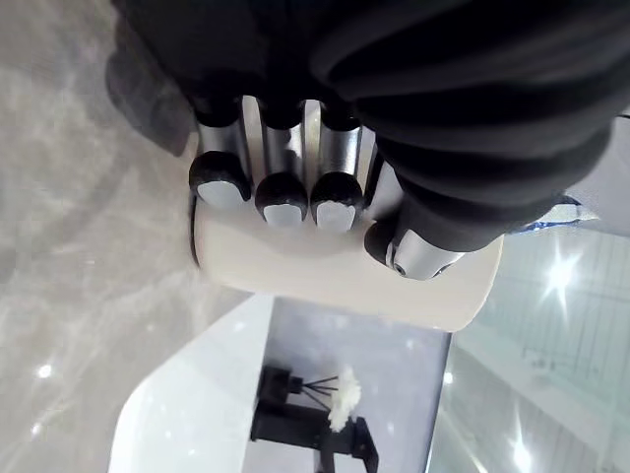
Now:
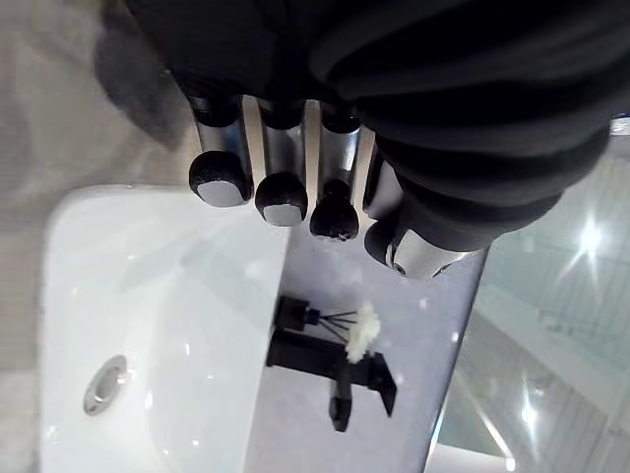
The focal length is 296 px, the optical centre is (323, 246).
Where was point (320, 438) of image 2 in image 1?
out of view
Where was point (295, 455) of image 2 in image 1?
out of view
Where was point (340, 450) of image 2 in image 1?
out of view
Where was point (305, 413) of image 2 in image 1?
out of view
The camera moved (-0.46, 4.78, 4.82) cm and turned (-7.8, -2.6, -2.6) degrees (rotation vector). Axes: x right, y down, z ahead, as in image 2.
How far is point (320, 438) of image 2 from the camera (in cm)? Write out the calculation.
Match in image 1: out of view, so can't triangulate
Depth: about 53.1 cm
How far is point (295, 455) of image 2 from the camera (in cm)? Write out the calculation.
Match in image 1: out of view, so can't triangulate
Depth: about 52.7 cm
